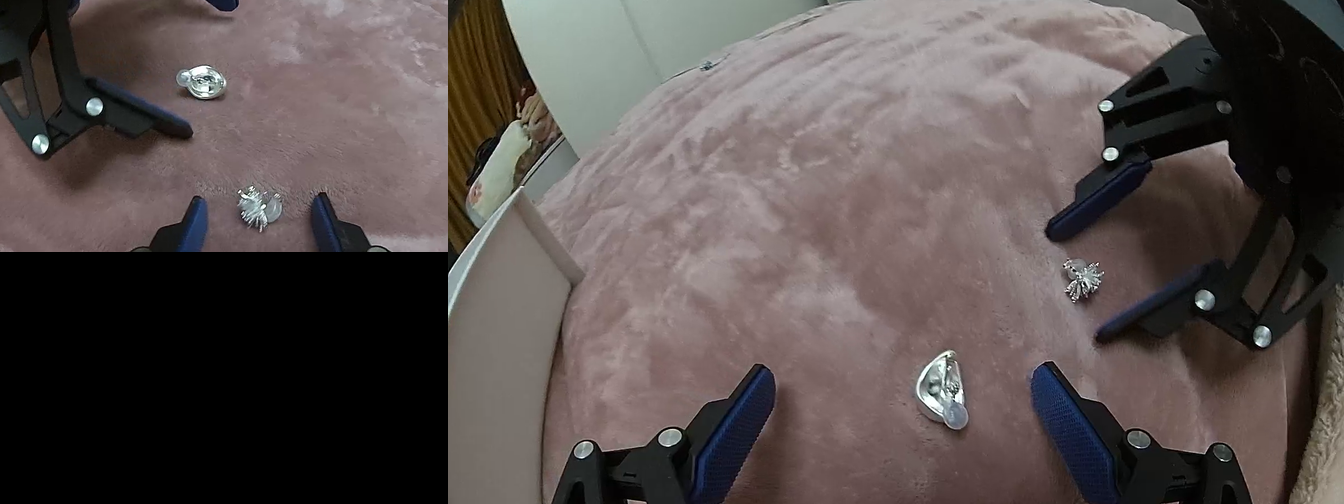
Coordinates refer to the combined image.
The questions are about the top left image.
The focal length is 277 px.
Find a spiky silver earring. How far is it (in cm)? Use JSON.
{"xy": [259, 208], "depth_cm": 11.8}
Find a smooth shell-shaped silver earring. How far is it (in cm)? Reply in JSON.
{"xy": [204, 82], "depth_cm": 15.1}
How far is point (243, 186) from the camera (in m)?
0.124
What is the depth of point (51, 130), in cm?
9.0
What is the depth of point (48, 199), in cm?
11.0
